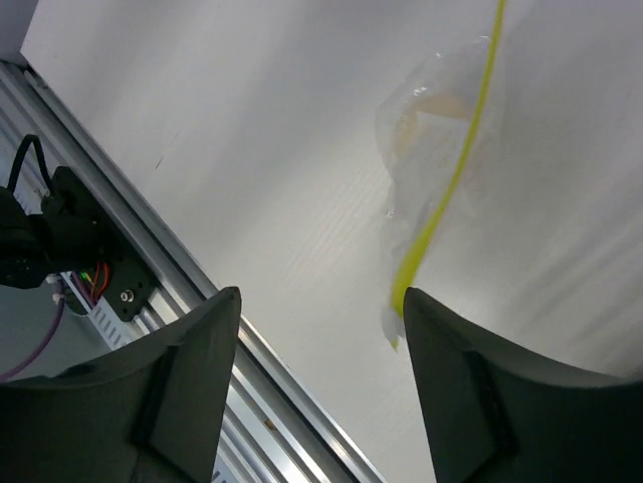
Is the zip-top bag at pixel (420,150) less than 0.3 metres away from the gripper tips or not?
yes
